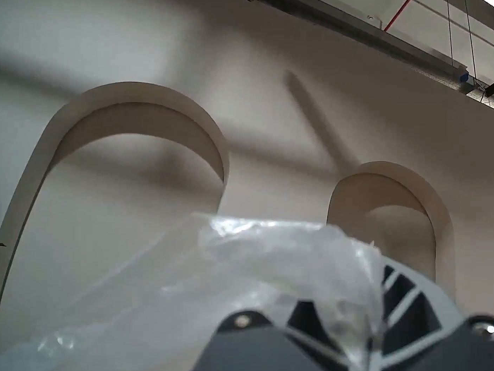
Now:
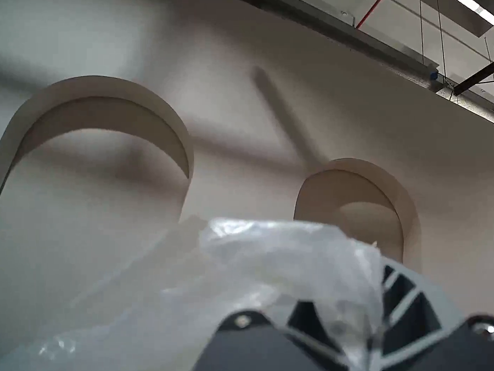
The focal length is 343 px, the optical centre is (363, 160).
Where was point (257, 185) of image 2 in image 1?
[290, 189]
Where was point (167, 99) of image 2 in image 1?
[202, 104]
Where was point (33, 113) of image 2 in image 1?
[69, 119]
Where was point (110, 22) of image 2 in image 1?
[145, 29]
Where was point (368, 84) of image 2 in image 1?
[398, 87]
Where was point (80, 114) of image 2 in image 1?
[116, 120]
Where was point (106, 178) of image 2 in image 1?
[142, 181]
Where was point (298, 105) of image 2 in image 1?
[329, 109]
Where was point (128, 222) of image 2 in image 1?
[164, 225]
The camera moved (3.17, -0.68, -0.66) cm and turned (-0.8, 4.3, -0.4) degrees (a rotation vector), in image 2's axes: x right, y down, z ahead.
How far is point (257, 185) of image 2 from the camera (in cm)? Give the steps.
Match in image 1: (290, 189)
Lens distortion: small
With the camera's turn undone = (290, 189) rotated by (0.8, -4.3, 0.4) degrees = (263, 184)
Shift in x = 263 - 257 = 6 px, too small to triangulate
Estimated depth: about 160.3 cm
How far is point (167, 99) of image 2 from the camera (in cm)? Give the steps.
Match in image 1: (202, 104)
Lens distortion: too large to triangulate
Estimated depth: about 152.8 cm
